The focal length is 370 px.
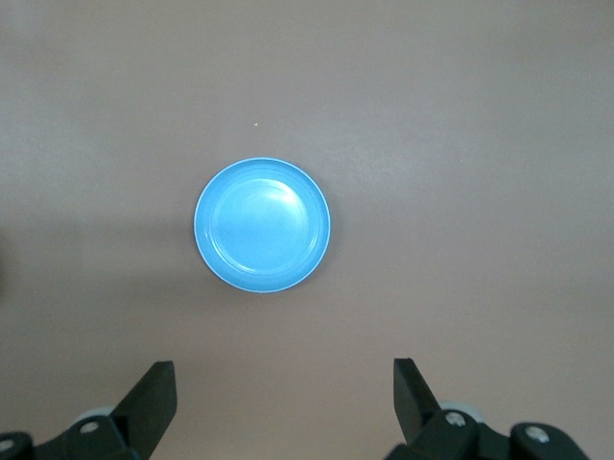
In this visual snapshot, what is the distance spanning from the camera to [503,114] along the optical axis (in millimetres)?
554

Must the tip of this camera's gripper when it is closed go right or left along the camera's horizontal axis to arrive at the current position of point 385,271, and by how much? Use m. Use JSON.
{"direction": "right", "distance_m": 0.128}

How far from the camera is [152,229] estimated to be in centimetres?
55.4

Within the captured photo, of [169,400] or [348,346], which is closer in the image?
[169,400]

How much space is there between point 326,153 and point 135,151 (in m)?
0.28

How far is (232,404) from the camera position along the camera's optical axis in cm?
59.0

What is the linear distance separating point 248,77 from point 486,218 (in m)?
0.42

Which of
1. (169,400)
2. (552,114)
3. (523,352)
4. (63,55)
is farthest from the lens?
(523,352)

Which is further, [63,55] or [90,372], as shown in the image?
[90,372]

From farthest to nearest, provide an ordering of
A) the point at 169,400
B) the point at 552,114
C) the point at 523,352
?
the point at 523,352 > the point at 552,114 > the point at 169,400

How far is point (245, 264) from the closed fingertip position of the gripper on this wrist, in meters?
0.40

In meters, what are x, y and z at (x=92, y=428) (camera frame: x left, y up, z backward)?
(0.060, -0.055, -0.102)

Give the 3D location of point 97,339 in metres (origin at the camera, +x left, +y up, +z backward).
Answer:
(0.328, -0.168, -0.570)

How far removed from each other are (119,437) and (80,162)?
54.7cm

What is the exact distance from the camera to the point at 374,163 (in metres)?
0.56

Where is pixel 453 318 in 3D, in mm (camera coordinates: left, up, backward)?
(-229, -139, -588)

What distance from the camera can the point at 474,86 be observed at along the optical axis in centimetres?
54.8

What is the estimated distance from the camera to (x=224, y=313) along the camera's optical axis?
573 mm

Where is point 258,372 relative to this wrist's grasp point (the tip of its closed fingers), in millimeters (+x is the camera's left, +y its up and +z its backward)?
(70, -163, -422)

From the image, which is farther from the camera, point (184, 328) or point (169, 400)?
point (184, 328)

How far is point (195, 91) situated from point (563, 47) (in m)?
0.55

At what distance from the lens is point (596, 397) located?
613mm

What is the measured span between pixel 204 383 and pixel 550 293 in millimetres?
569

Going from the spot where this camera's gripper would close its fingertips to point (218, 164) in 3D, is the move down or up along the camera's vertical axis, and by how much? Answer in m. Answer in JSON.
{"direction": "up", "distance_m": 0.159}

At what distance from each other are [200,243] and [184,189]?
3.37 inches

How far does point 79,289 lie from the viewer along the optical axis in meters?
0.56

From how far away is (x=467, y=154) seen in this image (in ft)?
1.83
